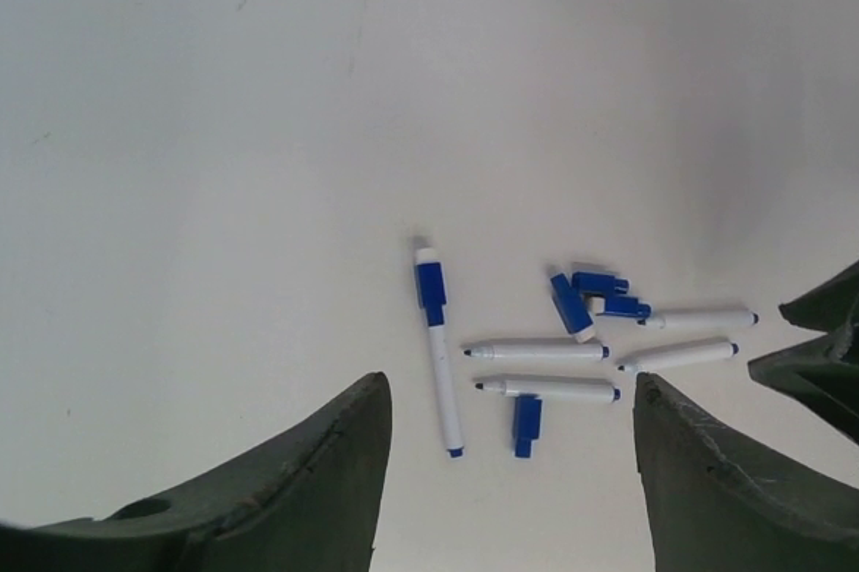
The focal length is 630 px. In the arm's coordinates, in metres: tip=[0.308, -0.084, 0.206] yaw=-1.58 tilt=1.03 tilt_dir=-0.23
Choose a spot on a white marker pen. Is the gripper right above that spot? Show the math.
White marker pen: at (732, 318)
Going straight down, the gripper lands at: (391, 383)
Offset right in the picture ≈ 0.217 m
Offset up in the picture ≈ 0.039 m
Picture right, in the arm's axes = (cos(yaw), sin(yaw)) = (cos(-1.58), sin(-1.58)) = (-0.009, -1.000)
Picture up, in the arm's axes = (-sin(yaw), cos(yaw)) = (1.000, -0.009)
Move = offset right × picture right + offset up × picture up = 0.217 × (-0.009, -1.000) + 0.039 × (1.000, -0.009) = (0.037, -0.217) m
Goal = tip + move = (0.308, -0.084) + (0.037, -0.217) = (0.345, -0.301) m
Distance to move = √(0.037² + (-0.217)²) = 0.220 m
Lined up (within 0.02 m)? 0.220 ≥ 0.02, so no
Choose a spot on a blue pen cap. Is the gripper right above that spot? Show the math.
Blue pen cap: at (430, 278)
Going straight down, the gripper lands at: (391, 383)
Offset right in the picture ≈ 0.018 m
Offset up in the picture ≈ 0.055 m
Picture right, in the arm's axes = (cos(yaw), sin(yaw)) = (cos(-1.58), sin(-1.58)) = (-0.009, -1.000)
Picture up, in the arm's axes = (-sin(yaw), cos(yaw)) = (1.000, -0.009)
Move = offset right × picture right + offset up × picture up = 0.018 × (-0.009, -1.000) + 0.055 × (1.000, -0.009) = (0.055, -0.018) m
Goal = tip + move = (0.308, -0.084) + (0.055, -0.018) = (0.363, -0.102) m
Distance to move = √(0.055² + (-0.018)²) = 0.058 m
Lined up (within 0.02 m)? 0.058 ≥ 0.02, so no
